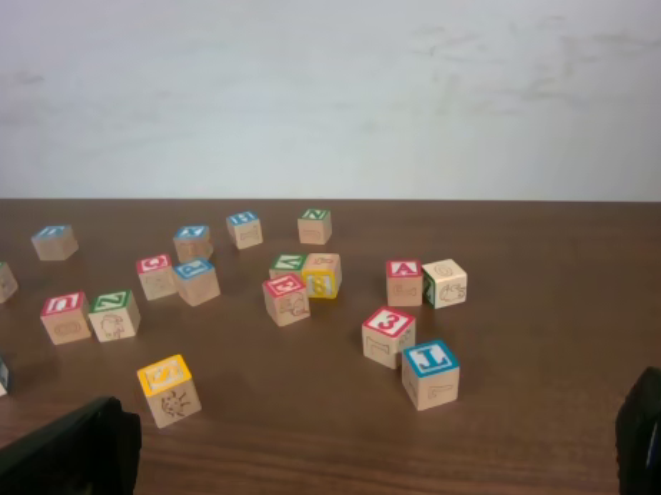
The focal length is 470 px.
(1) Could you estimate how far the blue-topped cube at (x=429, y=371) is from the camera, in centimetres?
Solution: 30.0 cm.
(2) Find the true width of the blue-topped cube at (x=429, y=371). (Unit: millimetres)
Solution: 41 mm.
